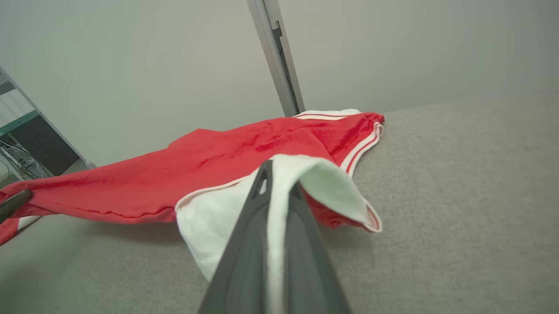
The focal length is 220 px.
<question>The point at (372, 127) is how far from the point at (301, 35) (millimetres)?</question>
<answer>348</answer>
<question>does the point at (101, 52) sit further than 1000 millimeters away from the lens
Yes or no?</question>
<answer>no</answer>
<question>Which sits further from the lens, the point at (109, 36) or the point at (116, 192)?</question>
<answer>point at (109, 36)</answer>
<question>Ranking the point at (247, 249) and the point at (372, 127) by distance from the camera, which comes out farther?</question>
<answer>point at (372, 127)</answer>
